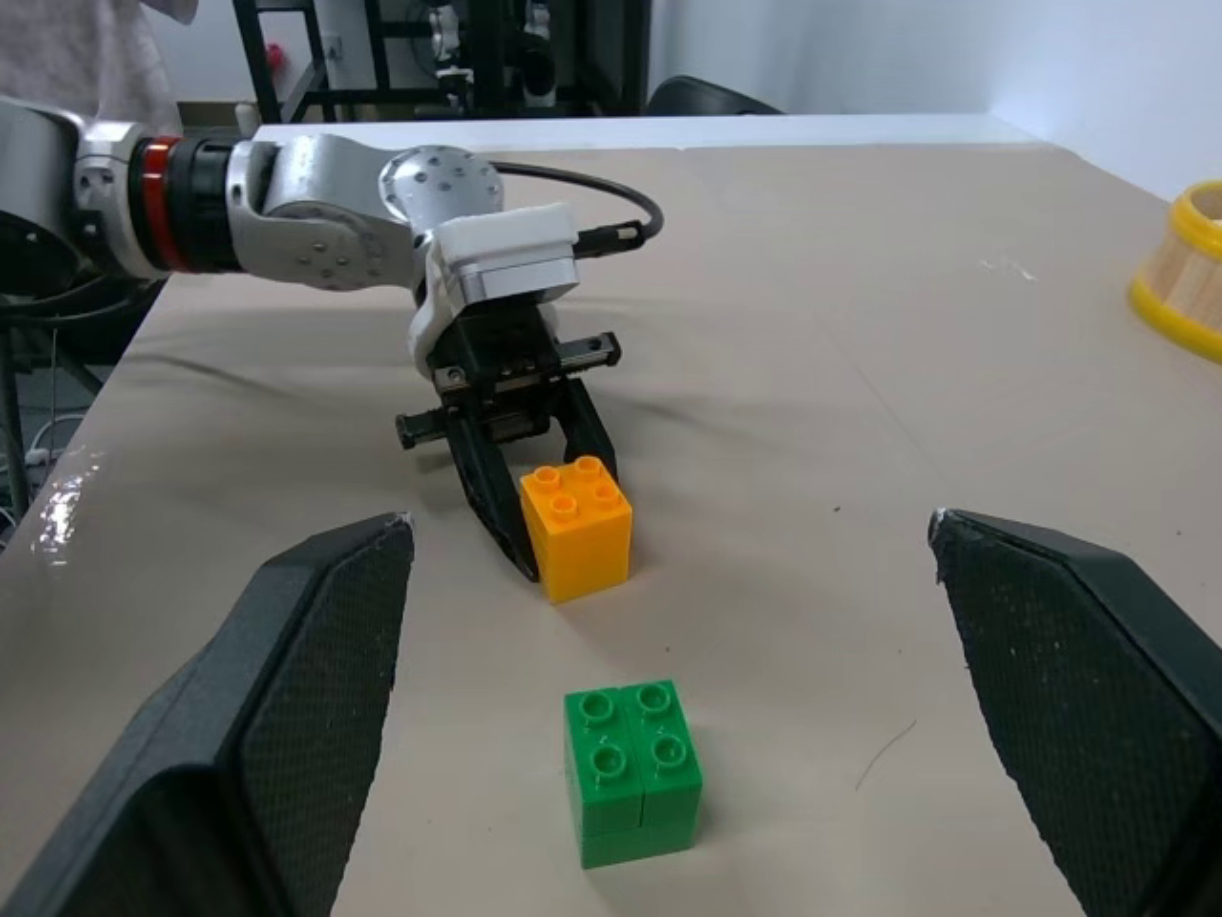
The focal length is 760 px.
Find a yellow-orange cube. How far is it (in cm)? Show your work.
Location: (575, 507)
Endpoints: (565, 464), (597, 588)
Apparent size = √((597 − 565)² + (588 − 464)²) = 128 px
Physical size ≈ 4.8 cm
Depth = focal length × physical size ÷ apparent size = 760 × 4.8 ÷ 128 = 28.5 cm
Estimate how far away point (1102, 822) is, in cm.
6.9
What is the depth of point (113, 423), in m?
0.358
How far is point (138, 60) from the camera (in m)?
0.932
